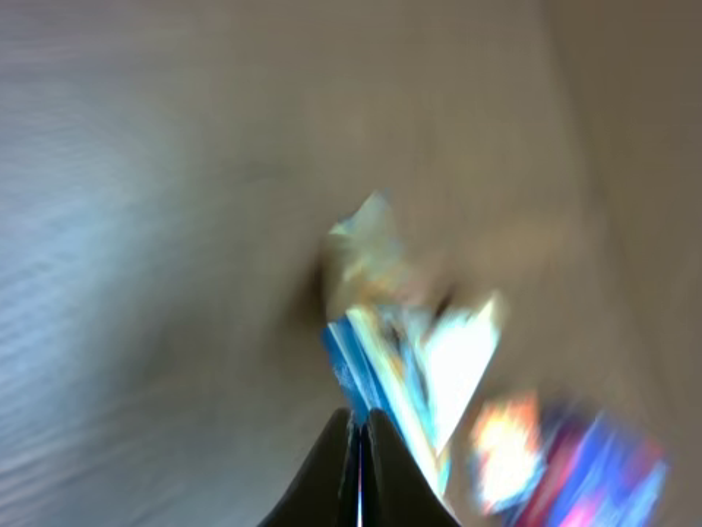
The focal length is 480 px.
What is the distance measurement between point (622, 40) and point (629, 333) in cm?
29.0

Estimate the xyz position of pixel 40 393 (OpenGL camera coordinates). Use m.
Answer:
(-0.182, -0.076, -0.278)

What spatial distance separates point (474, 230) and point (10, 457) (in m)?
0.362

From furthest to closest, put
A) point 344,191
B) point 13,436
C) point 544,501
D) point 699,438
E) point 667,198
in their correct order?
point 699,438, point 667,198, point 544,501, point 344,191, point 13,436

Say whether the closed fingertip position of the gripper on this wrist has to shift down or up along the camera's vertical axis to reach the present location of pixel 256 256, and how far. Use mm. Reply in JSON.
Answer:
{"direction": "up", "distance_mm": 39}

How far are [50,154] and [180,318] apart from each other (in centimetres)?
12.5

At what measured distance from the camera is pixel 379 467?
69mm

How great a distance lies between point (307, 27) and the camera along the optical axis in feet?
1.162

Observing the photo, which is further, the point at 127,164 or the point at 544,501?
the point at 544,501

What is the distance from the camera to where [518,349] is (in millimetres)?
429

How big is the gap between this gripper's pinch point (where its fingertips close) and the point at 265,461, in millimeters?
265

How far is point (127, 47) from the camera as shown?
30.3 centimetres

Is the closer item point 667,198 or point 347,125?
point 347,125

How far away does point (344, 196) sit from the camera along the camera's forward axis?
0.362 m

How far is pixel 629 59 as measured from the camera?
0.434 metres

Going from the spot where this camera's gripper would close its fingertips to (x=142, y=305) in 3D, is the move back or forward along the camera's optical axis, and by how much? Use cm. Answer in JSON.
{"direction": "forward", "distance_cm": 20.7}

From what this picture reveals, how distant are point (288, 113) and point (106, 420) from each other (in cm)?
23.7

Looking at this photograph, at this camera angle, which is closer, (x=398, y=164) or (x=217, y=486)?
(x=217, y=486)

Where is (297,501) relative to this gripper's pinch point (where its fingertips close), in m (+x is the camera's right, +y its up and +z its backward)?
(-0.008, 0.004, 0.035)

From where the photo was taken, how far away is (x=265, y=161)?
0.338m

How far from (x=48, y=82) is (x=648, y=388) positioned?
597 millimetres

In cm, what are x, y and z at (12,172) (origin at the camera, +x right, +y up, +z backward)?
(-19.7, 5.3, -27.6)

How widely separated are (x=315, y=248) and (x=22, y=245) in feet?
0.594

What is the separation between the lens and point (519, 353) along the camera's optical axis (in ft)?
1.409

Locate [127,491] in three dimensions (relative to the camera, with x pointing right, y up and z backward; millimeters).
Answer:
(-139, -141, -295)

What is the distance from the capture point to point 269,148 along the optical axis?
0.339 m

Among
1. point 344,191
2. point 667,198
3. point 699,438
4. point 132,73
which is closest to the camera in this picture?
point 132,73
